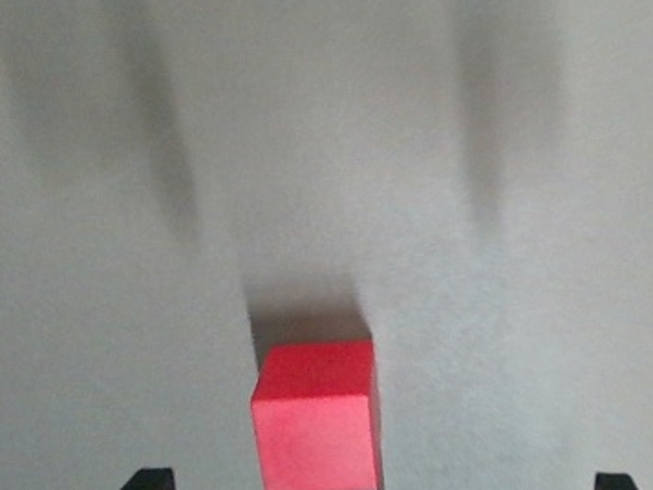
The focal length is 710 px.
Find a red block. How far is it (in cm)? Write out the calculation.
Pixel: (313, 401)
Edge pixels: (255, 423), (378, 416)
Apparent size = sqrt((378 - 255)**2 + (423 - 416)**2) = 123 px
Actual size ~ 3.0 cm
Depth = focal length * actual size / apparent size = 710 * 3.0 / 123 = 17.3 cm
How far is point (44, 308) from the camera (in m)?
0.205
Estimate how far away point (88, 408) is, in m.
0.217
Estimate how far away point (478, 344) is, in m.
0.216
